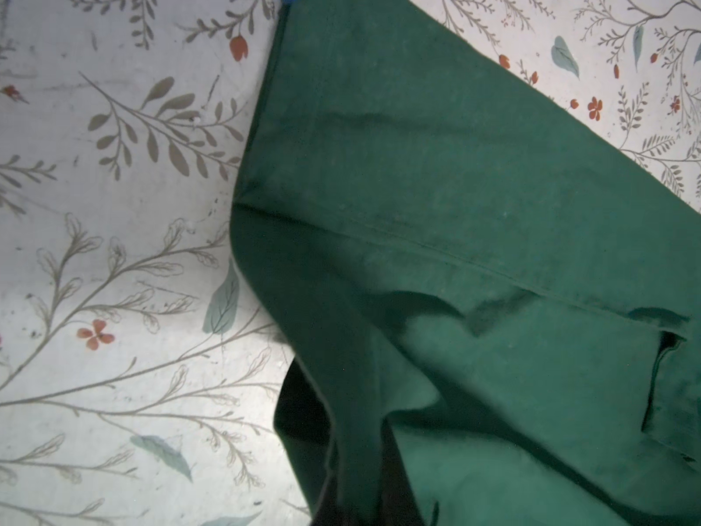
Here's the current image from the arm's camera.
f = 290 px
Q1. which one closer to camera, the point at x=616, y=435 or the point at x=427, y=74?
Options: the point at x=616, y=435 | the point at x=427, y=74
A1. the point at x=427, y=74

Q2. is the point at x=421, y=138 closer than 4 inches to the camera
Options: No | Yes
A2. No

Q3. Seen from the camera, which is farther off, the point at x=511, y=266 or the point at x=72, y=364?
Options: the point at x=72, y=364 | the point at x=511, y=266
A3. the point at x=511, y=266

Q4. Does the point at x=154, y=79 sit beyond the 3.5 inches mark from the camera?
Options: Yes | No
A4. Yes

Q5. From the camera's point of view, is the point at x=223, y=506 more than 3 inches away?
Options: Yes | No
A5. Yes

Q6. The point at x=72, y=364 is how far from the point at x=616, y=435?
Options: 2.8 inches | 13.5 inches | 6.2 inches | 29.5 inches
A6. 13.5 inches

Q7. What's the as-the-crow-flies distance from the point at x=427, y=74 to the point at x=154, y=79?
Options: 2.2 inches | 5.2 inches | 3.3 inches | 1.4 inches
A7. 5.2 inches

